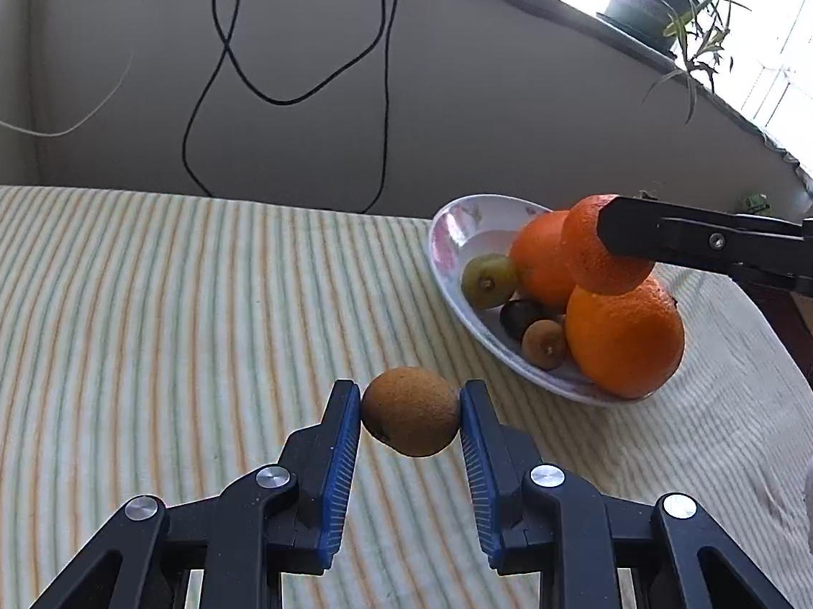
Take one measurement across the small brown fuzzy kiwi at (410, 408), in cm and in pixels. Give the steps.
True size ≈ 2.5 cm
Opposite edges: (408, 456), (413, 366)
Size in pixels = √((413 − 408)² + (456 − 366)²) = 90 px
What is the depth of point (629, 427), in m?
0.239
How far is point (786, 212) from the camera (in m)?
0.830
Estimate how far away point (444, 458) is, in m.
0.192
